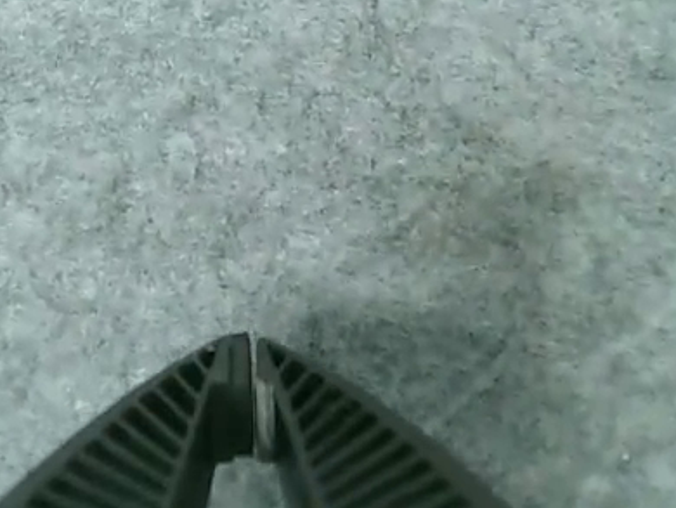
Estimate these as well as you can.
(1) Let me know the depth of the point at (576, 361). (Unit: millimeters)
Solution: 170 mm.
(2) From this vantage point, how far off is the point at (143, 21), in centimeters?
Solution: 19.9 cm.
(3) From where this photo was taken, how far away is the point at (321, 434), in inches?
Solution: 4.2 in.
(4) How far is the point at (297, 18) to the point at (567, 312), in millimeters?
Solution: 100 mm.
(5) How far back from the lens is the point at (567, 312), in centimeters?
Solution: 17.4 cm.
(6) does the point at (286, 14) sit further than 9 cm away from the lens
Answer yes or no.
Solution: Yes.
